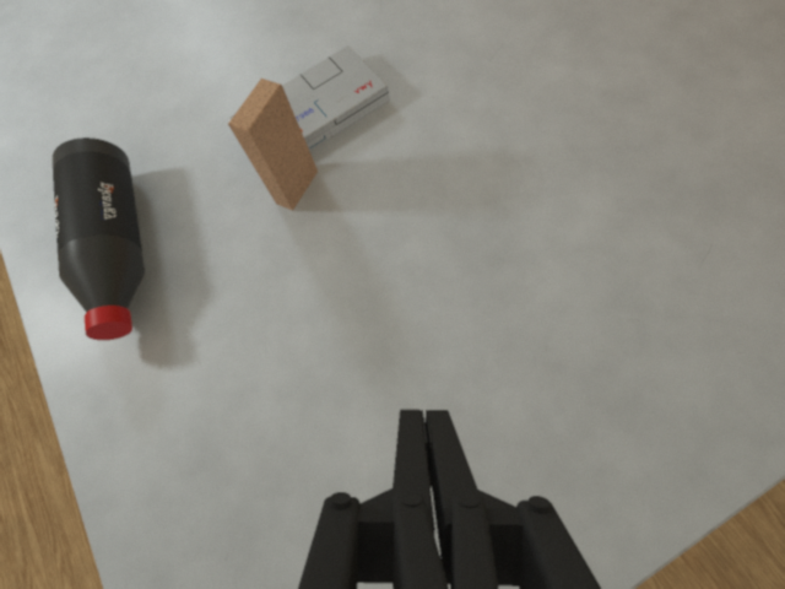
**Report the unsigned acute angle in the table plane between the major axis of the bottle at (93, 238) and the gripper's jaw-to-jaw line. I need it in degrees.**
71 deg

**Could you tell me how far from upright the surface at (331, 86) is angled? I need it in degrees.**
90 deg

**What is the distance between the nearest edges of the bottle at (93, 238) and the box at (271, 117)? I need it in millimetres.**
108 mm

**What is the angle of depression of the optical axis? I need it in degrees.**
67 deg

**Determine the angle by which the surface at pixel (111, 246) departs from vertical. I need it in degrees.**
45 deg

